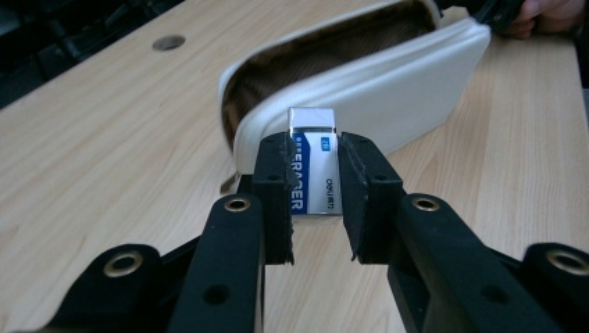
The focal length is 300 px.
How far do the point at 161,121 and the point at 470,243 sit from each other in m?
0.334

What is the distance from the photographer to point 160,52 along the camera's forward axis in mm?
436

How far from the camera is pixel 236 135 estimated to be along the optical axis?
0.187 meters

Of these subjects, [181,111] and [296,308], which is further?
[181,111]

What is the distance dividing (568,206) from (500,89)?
153 mm

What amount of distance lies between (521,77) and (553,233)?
210 millimetres

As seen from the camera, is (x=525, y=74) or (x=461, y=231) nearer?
(x=461, y=231)

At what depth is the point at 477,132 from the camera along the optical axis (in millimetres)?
291

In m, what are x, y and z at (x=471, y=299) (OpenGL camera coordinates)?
(0.029, -0.022, -0.049)

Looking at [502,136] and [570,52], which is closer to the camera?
[502,136]

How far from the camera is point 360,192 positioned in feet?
0.272

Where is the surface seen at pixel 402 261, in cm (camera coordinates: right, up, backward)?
(2.8, -2.4, -7.8)

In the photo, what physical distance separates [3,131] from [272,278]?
1.176 ft

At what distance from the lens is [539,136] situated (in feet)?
0.930

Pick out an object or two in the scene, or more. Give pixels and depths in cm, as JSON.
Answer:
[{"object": "white eraser", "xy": [314, 163], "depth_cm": 10.9}, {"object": "case", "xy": [389, 89], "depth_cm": 20.1}]

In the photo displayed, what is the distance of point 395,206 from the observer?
0.263 feet

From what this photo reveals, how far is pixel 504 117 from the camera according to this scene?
303 millimetres

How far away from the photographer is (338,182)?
10.5 cm
